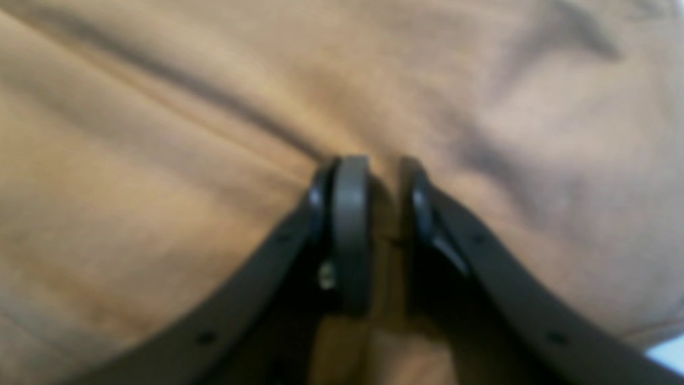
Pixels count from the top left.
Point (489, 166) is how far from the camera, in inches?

4.3in

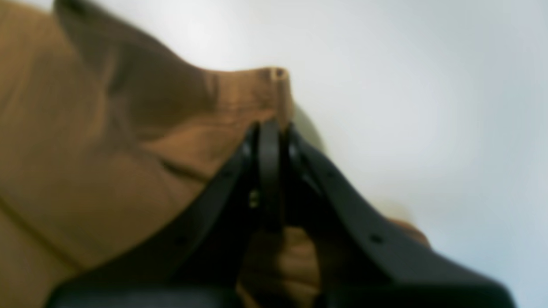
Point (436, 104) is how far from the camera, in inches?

4.8in

